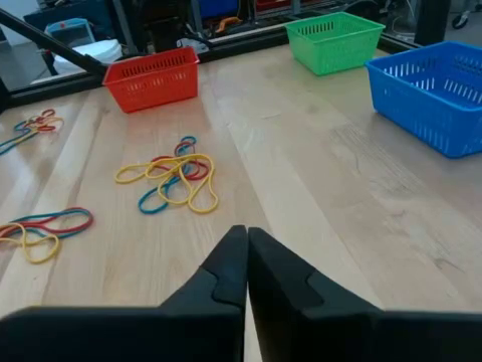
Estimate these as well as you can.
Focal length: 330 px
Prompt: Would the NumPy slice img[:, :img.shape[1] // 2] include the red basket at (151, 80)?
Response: yes

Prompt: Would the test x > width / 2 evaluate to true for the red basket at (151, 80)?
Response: no

